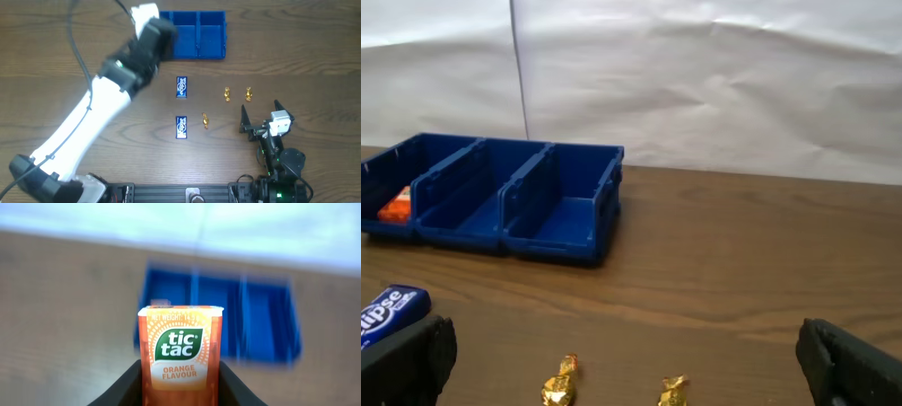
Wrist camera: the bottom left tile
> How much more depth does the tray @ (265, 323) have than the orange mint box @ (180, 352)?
It's 32.7 cm farther away.
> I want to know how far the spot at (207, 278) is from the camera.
36.9 cm, roughly.
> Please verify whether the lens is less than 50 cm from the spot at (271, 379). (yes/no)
Yes
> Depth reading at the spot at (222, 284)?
The depth is 37.6 cm.
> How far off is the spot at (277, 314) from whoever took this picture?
Roughly 37.1 cm.
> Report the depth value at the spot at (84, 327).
The depth is 37.8 cm.
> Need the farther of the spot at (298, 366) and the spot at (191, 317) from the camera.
My answer is the spot at (298, 366).
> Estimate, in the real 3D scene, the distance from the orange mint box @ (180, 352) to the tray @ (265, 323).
Straight line: 38.1 cm.
